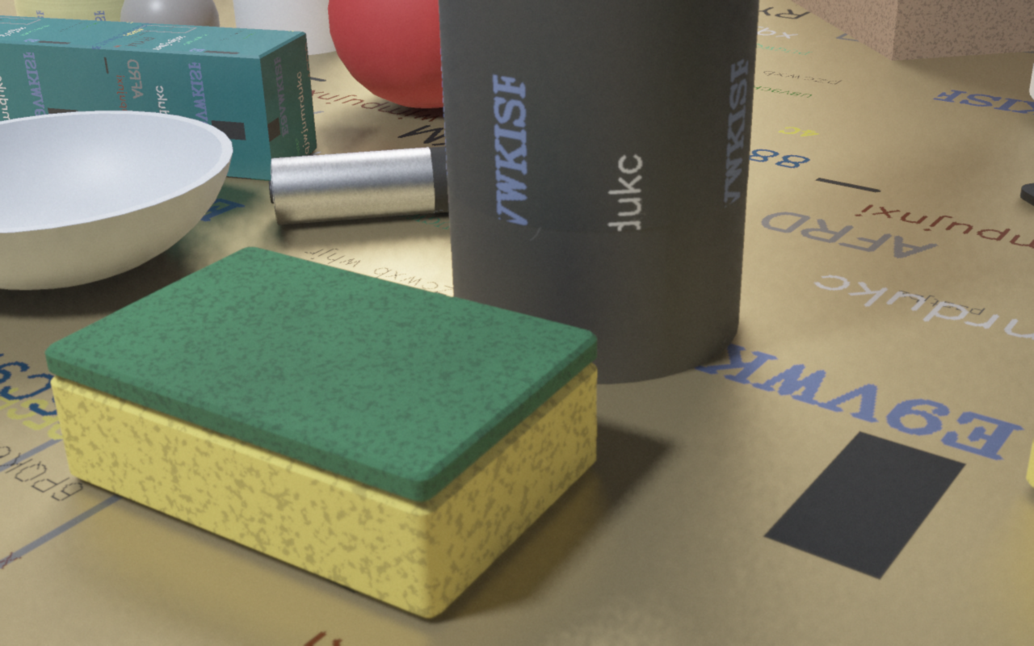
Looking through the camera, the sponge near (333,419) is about 0.23 metres away.
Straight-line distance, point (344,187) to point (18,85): 0.14 metres.
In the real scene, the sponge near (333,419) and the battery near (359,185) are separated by 0.17 metres, point to point.
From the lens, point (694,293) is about 0.30 metres away.
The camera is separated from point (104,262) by 0.35 metres.
